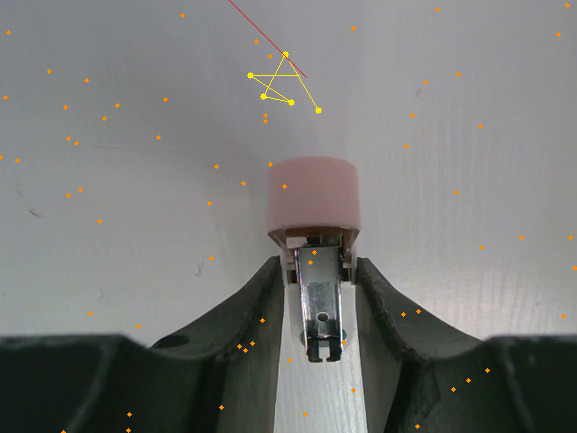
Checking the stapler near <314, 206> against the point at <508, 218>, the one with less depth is the stapler near <314, 206>.
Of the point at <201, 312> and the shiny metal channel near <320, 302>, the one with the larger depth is the point at <201, 312>.
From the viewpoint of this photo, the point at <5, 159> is 16.8cm away.
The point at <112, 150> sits 16.6cm from the camera.
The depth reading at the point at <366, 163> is 16.5cm.
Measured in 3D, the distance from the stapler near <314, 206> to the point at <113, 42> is 9.8cm.
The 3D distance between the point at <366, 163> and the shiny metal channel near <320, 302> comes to 6.2cm.
